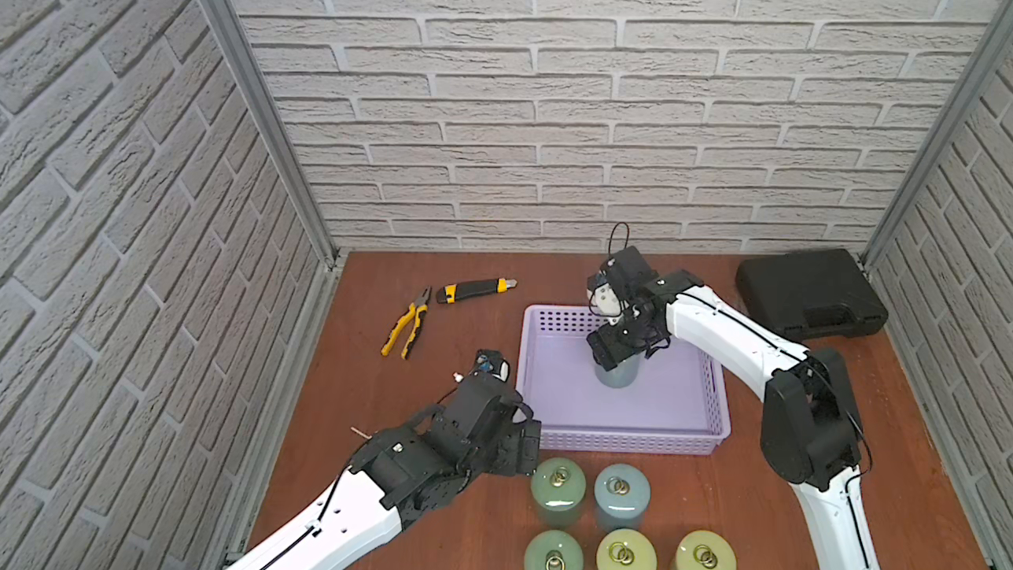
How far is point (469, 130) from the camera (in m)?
1.04
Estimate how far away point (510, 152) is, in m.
1.08
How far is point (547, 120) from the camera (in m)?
1.02
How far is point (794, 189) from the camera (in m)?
1.14
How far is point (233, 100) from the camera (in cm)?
91.9
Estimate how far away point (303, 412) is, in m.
1.00
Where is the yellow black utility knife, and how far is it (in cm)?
(445, 294), 113.8 cm
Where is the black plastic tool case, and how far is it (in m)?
(823, 293), 1.100 m
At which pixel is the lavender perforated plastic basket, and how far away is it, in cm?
(680, 399), 100.6 cm
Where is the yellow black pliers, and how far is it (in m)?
(414, 312), 1.104 m
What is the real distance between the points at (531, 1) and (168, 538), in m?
0.93
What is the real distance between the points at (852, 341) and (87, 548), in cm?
120.0
